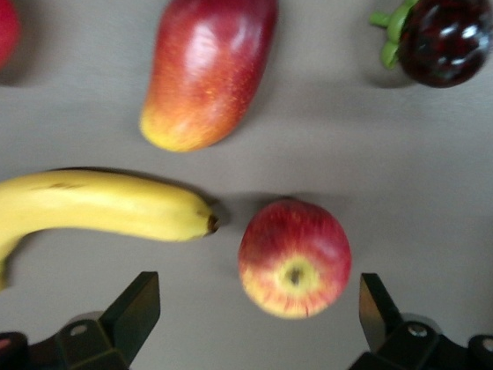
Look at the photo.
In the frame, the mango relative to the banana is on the right.
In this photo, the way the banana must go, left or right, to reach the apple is right.
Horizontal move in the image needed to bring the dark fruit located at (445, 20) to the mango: left.
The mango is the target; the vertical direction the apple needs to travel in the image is up.
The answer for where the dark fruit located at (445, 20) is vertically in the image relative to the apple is up.
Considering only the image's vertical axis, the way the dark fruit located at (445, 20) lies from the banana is up.
